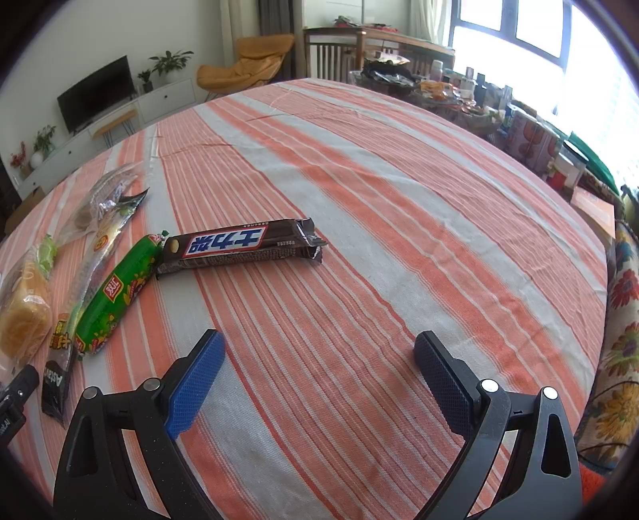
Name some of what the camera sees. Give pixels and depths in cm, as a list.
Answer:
- green sausage (116, 296): 11.3 cm
- chocolate bar (240, 246): 13.3 cm

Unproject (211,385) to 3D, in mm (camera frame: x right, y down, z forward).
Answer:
(-51, 59, 102)

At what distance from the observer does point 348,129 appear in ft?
0.876

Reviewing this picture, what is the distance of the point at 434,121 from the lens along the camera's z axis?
0.309 meters

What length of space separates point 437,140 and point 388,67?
1.889 ft

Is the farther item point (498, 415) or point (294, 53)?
point (294, 53)

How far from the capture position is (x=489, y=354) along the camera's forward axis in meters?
0.105

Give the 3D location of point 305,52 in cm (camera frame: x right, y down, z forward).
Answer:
(-9.7, -191.6, 161.6)

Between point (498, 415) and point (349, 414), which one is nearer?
point (498, 415)

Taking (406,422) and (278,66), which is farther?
(278,66)

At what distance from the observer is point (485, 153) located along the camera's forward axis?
0.827ft

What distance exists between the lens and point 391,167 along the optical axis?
0.695 ft

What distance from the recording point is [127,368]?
10.3 cm

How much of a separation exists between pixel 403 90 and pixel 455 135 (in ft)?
1.315

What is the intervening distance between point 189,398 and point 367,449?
77 mm

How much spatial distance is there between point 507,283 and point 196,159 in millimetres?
313

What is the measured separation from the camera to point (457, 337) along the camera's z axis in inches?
4.47

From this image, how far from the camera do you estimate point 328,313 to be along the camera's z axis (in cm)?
12.6
